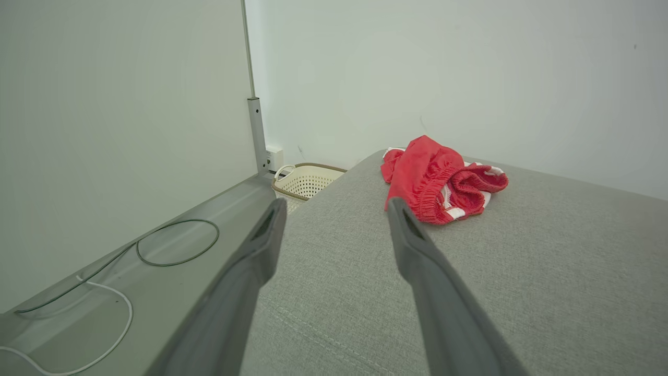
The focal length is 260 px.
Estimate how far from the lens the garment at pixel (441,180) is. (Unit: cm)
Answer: Approximately 31.2 centimetres.
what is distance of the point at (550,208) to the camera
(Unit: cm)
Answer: Approximately 32.0 centimetres.
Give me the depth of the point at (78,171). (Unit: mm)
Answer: Approximately 554 millimetres.
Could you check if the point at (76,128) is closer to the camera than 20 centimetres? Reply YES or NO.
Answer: NO.
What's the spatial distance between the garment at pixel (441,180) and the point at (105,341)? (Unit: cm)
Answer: Approximately 72.8 centimetres.
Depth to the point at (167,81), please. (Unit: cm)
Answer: Approximately 66.4 centimetres.
